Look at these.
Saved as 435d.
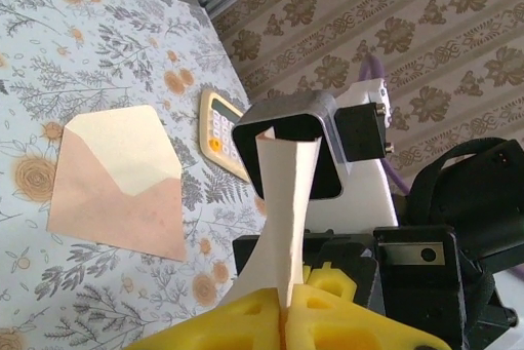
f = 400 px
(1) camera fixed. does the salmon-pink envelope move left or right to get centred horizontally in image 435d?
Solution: right
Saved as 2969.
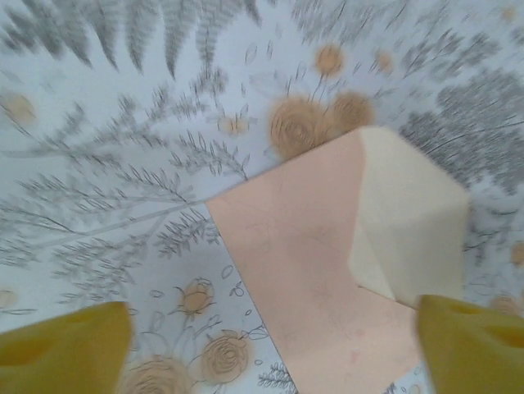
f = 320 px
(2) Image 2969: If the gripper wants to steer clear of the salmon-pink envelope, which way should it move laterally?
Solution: left
